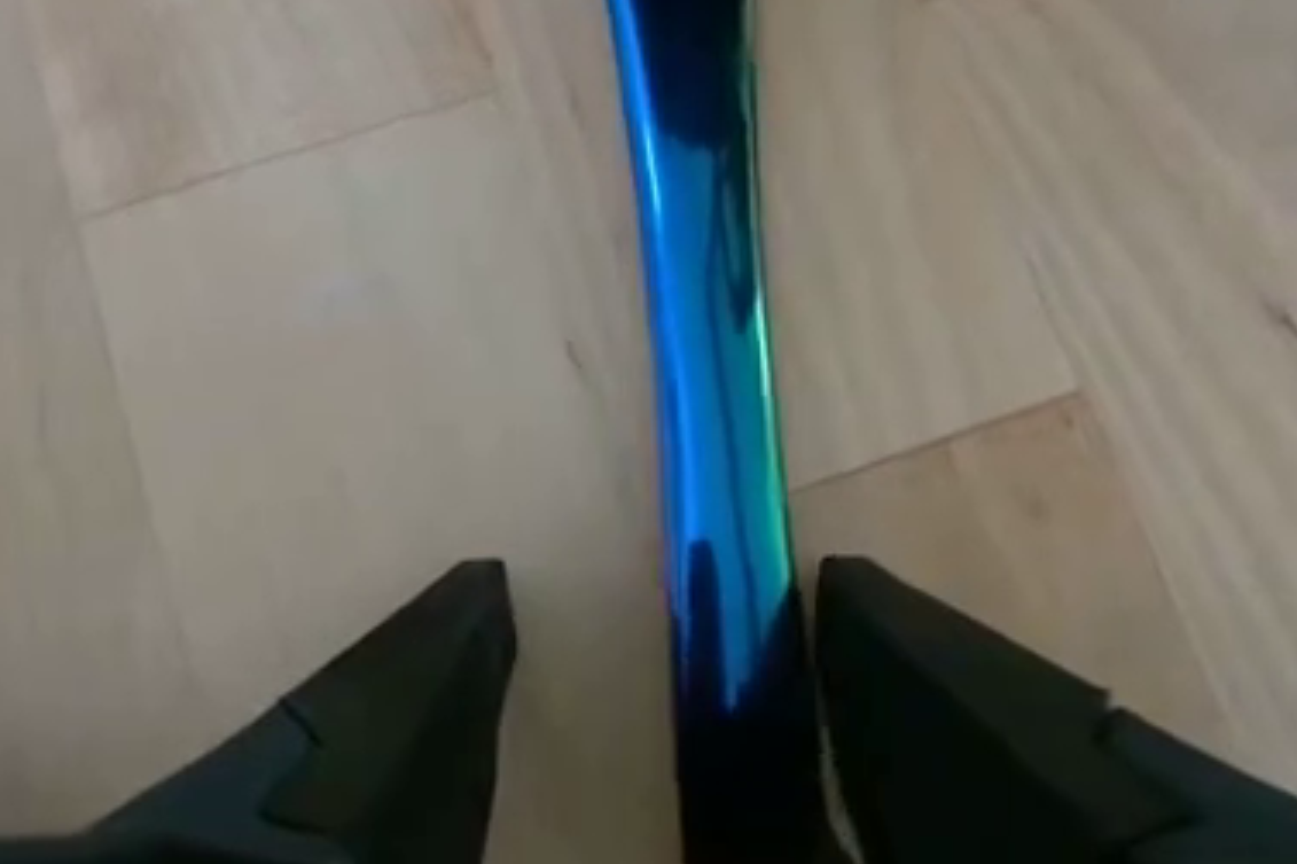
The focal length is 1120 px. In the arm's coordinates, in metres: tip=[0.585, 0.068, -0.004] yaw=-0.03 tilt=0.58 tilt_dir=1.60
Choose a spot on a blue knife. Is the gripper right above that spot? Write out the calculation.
Blue knife: at (689, 308)
Spot straight below the gripper: (680, 614)
Offset right in the image: about 0.001 m
Offset up in the image: about 0.027 m
Image right, in the arm's axes = (cos(yaw), sin(yaw)) = (cos(-0.03), sin(-0.03)) = (1.000, -0.030)
Image up, in the arm's axes = (-sin(yaw), cos(yaw)) = (0.030, 1.000)
Move = offset right * image right + offset up * image up = 0.001 * (1.000, -0.030) + 0.027 * (0.030, 1.000) = (0.002, 0.027) m
Goal = tip + move = (0.585, 0.068) + (0.002, 0.027) = (0.587, 0.095) m
Length of the move = sqrt(0.002^2 + 0.027^2) = 0.027 m
Lined up (within 0.02 m)? 0.027 >= 0.02, so no
